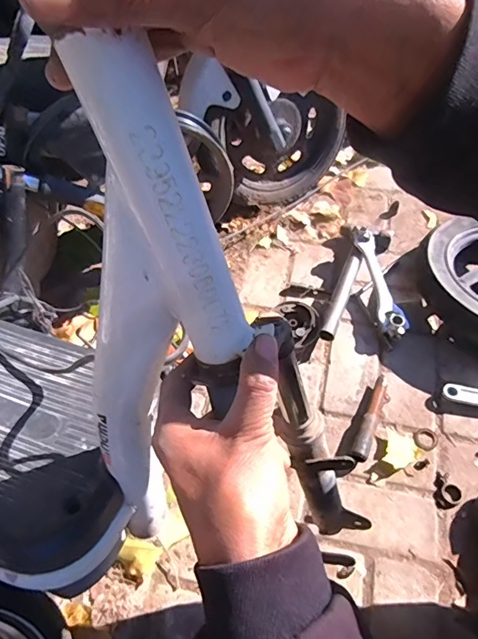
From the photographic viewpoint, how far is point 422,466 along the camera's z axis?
69.6 centimetres

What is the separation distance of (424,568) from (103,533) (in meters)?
0.466

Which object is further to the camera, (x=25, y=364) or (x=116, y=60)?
(x=25, y=364)

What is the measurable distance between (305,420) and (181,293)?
0.216 meters

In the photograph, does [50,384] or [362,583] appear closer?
[50,384]

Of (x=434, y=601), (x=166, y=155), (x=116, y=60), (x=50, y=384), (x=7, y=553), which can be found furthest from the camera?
(x=434, y=601)

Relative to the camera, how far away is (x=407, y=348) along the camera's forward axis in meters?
0.813

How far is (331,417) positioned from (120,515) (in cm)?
41.6

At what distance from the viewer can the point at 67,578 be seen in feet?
1.379

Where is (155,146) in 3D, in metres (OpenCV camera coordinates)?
(-0.037, -0.076, 0.195)

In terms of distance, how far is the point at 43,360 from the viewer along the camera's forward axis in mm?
548

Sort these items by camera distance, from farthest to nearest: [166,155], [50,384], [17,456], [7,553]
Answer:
[50,384]
[17,456]
[7,553]
[166,155]

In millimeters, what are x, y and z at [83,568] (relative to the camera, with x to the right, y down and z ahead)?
(-153, 245, 428)

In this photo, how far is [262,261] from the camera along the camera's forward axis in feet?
3.170

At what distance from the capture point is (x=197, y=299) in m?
0.239

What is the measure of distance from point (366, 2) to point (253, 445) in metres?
0.199

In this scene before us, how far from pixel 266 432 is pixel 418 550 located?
0.545m

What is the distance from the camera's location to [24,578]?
0.408m

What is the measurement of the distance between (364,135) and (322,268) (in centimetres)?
71.8

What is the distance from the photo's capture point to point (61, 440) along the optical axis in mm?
465

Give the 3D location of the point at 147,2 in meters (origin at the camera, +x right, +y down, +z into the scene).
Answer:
(-0.032, -0.110, 0.154)

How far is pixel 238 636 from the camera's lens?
0.609ft
